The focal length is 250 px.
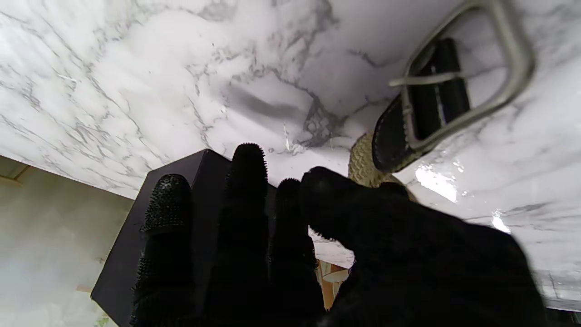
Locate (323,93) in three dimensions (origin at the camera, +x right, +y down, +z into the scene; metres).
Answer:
(0.020, -0.038, 0.131)

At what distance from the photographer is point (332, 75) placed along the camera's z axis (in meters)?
0.118

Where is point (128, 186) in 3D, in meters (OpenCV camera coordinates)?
(-0.249, 0.032, 0.394)

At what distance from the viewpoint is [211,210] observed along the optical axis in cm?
20.9

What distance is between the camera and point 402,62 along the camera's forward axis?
4.12 inches

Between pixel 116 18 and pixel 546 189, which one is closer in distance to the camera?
pixel 116 18

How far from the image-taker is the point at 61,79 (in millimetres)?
167

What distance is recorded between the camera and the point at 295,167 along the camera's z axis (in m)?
0.216

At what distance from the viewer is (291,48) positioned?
0.360ft

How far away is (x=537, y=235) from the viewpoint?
0.786ft

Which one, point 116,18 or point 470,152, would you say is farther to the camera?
point 470,152

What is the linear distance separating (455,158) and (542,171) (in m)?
0.051

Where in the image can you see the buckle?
(458,81)

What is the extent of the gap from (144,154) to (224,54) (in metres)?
0.187

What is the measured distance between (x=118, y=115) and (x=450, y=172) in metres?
0.252

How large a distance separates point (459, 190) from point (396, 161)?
0.119 m

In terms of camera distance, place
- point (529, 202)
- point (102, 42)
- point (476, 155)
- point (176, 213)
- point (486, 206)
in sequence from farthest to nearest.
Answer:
point (486, 206) > point (529, 202) > point (476, 155) > point (102, 42) > point (176, 213)

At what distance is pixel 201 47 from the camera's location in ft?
0.391
